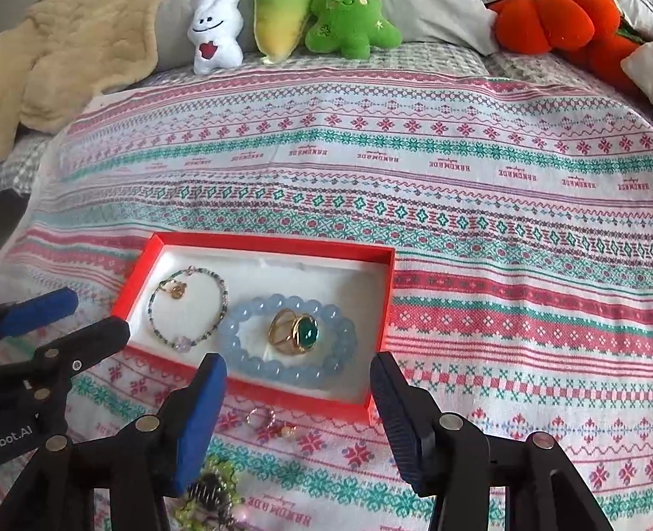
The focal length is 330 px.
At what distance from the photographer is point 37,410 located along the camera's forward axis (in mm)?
72

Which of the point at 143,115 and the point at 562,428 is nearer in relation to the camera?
the point at 562,428

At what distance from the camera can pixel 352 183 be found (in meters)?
0.293

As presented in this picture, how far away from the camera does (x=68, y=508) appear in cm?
3.7

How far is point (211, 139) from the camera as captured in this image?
379mm

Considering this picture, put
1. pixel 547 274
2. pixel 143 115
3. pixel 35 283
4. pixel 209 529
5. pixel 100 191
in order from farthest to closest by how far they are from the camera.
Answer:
pixel 143 115, pixel 100 191, pixel 35 283, pixel 547 274, pixel 209 529

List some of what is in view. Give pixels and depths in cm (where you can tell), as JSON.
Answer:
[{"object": "blue bead bracelet", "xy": [287, 370]}, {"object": "red jewelry box", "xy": [384, 305], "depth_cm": 16.9}, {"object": "small gold charm", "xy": [176, 289], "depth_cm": 21.7}, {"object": "green stone", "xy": [307, 333], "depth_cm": 17.6}, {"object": "thin beaded bracelet", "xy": [221, 295]}]

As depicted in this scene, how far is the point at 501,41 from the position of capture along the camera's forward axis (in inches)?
19.86

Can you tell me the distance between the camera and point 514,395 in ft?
0.560

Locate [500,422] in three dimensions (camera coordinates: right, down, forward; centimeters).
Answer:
(10.9, 9.4, 16.4)

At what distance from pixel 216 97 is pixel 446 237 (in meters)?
0.361

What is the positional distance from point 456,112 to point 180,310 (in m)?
0.335

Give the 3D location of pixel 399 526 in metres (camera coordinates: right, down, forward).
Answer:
(0.045, 0.146, 0.139)

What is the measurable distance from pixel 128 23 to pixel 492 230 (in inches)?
34.70

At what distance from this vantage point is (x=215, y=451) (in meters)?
0.178

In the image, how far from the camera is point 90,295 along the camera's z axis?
0.251 metres

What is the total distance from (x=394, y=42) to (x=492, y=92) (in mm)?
253

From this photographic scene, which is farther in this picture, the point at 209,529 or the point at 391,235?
the point at 391,235
